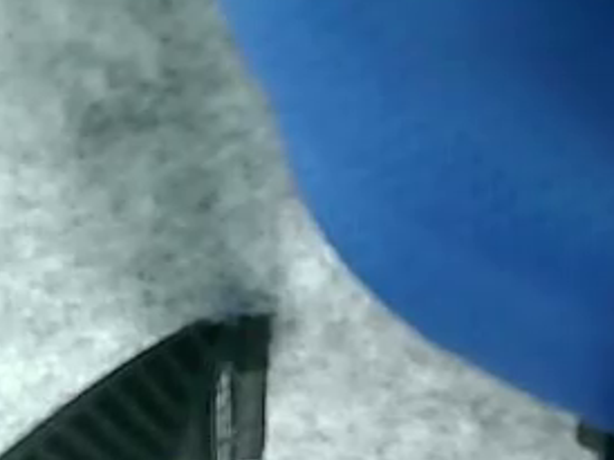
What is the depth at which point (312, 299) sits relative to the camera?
13.9 centimetres

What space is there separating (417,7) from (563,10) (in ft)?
0.037

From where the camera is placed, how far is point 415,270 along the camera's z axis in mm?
104

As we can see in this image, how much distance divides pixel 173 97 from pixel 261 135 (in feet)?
0.039

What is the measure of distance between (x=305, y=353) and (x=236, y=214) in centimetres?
2.3

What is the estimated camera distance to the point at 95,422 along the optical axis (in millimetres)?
108

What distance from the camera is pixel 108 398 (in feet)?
0.367

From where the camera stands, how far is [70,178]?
12.4 centimetres

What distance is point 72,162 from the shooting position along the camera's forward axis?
12.2 cm

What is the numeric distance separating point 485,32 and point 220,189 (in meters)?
0.053

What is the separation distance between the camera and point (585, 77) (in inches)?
3.21

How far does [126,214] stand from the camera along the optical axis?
12.8 centimetres

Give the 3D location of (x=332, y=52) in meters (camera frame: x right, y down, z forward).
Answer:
(0.002, -0.015, 0.085)

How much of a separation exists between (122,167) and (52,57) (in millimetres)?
17

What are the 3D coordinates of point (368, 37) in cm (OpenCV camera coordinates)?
(0.5, -1.6, 8.3)

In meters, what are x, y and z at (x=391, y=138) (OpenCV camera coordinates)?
(0.007, -0.008, 0.090)

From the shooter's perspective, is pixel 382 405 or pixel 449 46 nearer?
pixel 449 46

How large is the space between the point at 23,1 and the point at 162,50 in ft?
0.052

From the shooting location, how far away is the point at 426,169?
3.60 inches

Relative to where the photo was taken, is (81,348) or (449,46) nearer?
(449,46)
